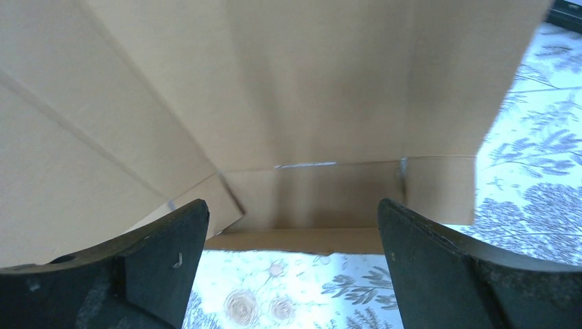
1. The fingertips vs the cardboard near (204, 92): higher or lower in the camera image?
lower
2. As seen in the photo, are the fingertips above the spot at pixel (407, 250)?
yes
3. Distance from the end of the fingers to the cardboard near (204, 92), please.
10.6 cm
